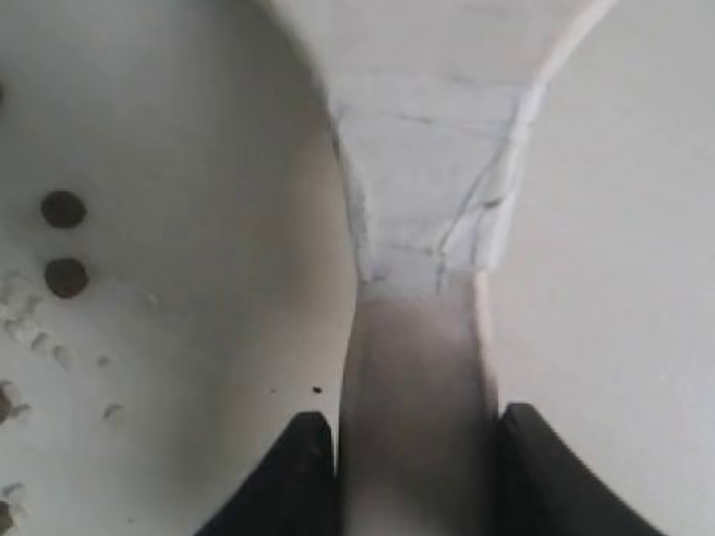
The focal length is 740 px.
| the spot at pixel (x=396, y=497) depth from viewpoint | 103 millimetres |
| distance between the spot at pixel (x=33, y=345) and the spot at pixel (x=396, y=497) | 90 millimetres |
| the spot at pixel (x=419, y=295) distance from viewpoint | 103 millimetres |
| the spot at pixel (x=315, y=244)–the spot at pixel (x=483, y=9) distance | 65 millimetres |
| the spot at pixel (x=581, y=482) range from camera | 90 millimetres |
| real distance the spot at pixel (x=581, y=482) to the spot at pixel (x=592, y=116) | 77 millimetres |
